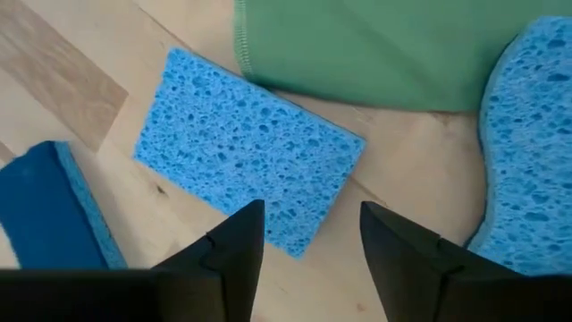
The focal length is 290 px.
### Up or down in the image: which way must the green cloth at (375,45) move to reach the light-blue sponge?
Down

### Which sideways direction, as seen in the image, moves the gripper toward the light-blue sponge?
Left

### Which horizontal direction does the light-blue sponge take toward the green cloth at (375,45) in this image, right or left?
Right

